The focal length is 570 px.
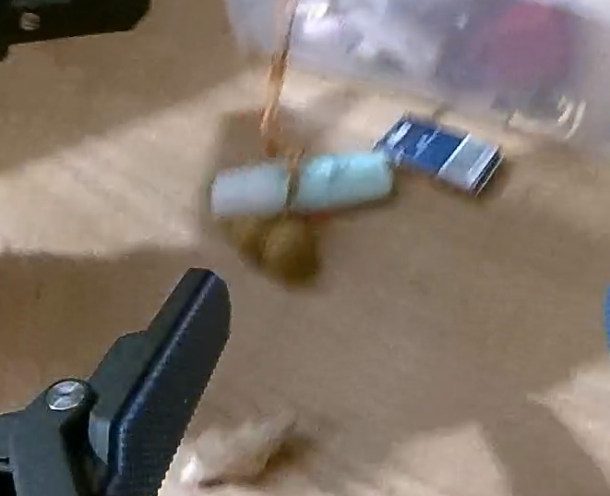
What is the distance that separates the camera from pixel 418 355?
0.18 metres

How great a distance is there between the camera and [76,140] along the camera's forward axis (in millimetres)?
288

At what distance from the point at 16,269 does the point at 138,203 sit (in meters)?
0.07

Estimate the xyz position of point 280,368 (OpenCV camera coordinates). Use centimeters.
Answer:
(-0.9, 4.0, 18.8)

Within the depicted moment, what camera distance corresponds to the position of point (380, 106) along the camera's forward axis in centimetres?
26.2

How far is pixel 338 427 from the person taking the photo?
17.2cm

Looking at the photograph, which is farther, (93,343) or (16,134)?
(16,134)

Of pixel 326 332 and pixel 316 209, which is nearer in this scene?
pixel 326 332

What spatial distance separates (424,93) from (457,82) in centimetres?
2.3

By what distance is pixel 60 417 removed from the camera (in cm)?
7.6

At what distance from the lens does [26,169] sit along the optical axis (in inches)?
11.08

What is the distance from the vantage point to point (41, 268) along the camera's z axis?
0.23 m

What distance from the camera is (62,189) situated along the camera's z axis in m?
0.27

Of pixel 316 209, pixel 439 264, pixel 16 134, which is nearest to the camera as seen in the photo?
pixel 439 264

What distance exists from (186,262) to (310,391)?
0.07 meters

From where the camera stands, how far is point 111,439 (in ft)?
0.24

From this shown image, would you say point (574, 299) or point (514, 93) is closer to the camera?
point (574, 299)

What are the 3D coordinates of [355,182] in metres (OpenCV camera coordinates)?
(0.020, -0.025, 0.219)

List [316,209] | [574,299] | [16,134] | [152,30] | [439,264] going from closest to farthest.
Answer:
[574,299] → [439,264] → [316,209] → [16,134] → [152,30]

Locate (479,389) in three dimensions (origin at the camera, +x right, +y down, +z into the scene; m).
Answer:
(0.052, 0.046, 0.169)

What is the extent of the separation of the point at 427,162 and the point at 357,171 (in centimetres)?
2.9

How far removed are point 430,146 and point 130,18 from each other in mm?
133

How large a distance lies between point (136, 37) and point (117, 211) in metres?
0.16
